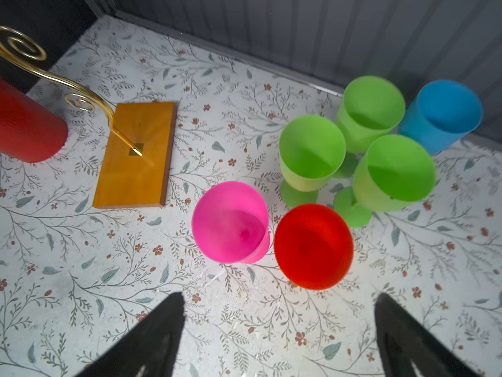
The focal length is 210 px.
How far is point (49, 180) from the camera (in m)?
0.415
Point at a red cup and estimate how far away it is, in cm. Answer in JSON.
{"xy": [327, 264], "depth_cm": 24.7}
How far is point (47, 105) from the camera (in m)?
0.472
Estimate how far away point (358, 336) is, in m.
0.336
